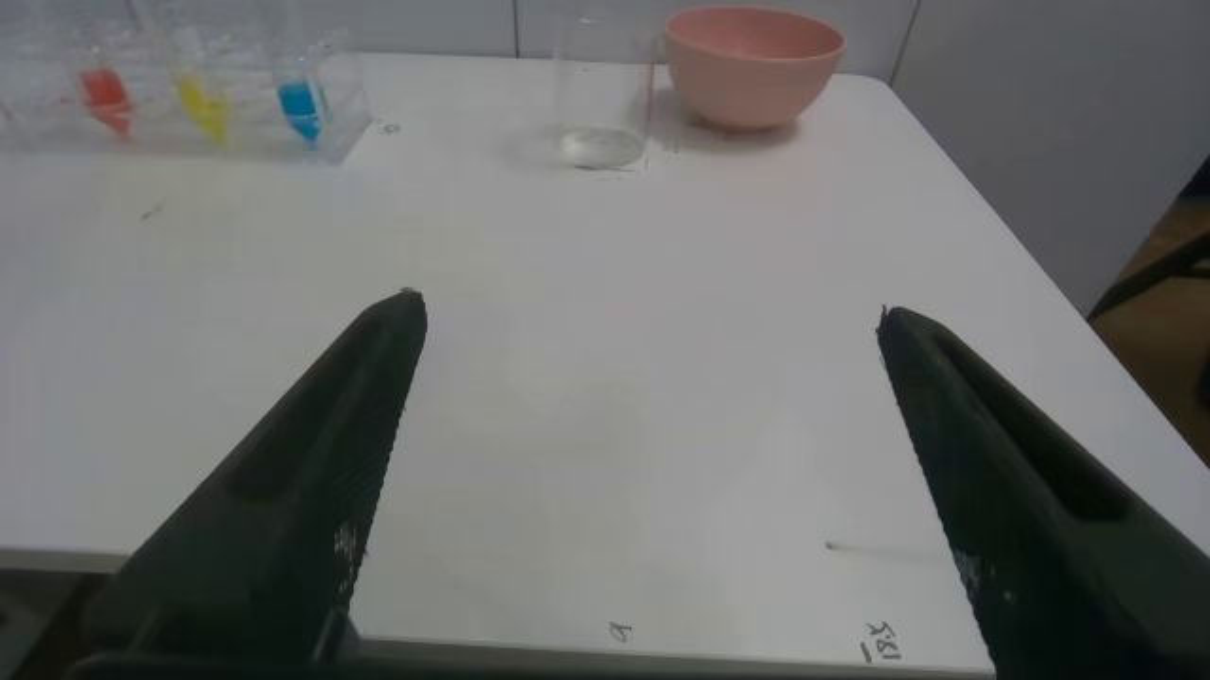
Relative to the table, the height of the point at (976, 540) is 13.8 centimeters.
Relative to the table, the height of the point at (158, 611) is 15.5 centimeters.
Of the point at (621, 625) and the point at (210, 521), the point at (621, 625) is lower.
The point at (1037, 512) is 15.2 centimeters above the table.
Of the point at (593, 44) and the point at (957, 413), the point at (593, 44) is lower.
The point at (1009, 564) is 14.2 centimeters above the table.
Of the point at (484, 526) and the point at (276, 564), the point at (484, 526) is lower.
